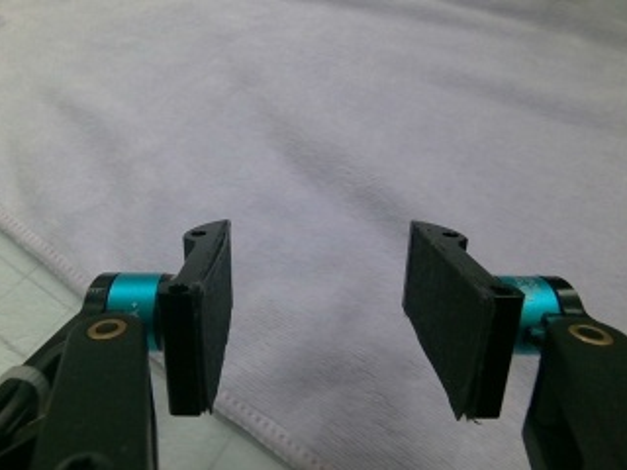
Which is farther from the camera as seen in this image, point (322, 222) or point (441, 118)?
point (441, 118)

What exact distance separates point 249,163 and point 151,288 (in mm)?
118

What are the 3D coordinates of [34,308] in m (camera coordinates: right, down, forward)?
(-0.098, 0.026, 0.141)

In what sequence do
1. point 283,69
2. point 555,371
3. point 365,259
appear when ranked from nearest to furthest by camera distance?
point 555,371, point 365,259, point 283,69

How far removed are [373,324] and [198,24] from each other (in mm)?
209

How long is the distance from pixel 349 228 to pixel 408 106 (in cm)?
8.6

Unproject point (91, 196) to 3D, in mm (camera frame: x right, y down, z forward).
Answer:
(-93, -16, 171)

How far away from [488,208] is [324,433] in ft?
0.379

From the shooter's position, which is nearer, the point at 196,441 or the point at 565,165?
the point at 196,441

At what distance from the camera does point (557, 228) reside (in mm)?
183

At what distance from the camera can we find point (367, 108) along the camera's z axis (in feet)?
0.706

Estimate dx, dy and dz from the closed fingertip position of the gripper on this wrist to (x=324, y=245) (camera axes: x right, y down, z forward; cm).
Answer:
(0.4, -0.3, 5.3)

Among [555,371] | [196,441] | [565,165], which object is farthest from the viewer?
[565,165]

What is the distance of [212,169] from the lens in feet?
0.605

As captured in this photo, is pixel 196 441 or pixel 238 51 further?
pixel 238 51

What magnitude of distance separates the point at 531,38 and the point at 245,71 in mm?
179

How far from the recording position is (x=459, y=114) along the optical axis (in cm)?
22.1

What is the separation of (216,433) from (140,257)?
2.77 inches

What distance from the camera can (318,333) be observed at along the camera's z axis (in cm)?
14.6

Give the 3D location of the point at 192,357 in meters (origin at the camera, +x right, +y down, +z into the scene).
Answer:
(-0.021, 0.021, 0.072)

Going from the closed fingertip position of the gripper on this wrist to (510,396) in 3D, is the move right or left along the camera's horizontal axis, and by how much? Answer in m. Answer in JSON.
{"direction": "right", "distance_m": 0.056}

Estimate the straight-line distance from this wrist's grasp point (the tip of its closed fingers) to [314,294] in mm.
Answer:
43

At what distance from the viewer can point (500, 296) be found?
7.2 centimetres

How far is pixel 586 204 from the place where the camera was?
0.192m

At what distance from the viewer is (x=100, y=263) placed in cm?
15.4

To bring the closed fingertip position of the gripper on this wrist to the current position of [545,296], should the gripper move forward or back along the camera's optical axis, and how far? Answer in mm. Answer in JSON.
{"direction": "back", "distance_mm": 33}

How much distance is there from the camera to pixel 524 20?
0.284 meters
